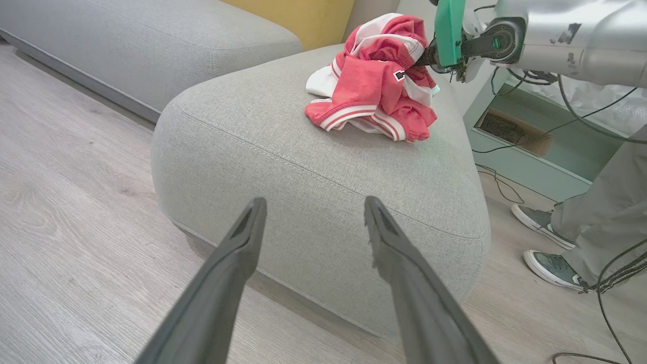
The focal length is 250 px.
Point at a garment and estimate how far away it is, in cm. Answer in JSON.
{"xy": [378, 90], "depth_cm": 31.9}
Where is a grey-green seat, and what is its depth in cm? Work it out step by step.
Pixel: (241, 148)
Opposite edges: (193, 87), (486, 250)
Span in the image = sqrt((486 - 193)**2 + (250 - 87)**2) = 335 px
True span ~ 50.1 cm
Distance from the camera = focal length * true span / span in the image = 250 * 50.1 / 335 = 37.4 cm
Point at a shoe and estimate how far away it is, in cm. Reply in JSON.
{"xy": [549, 266], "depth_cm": 77.5}
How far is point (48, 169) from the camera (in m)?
0.592
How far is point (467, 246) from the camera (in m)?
0.323
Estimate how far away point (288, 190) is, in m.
0.330
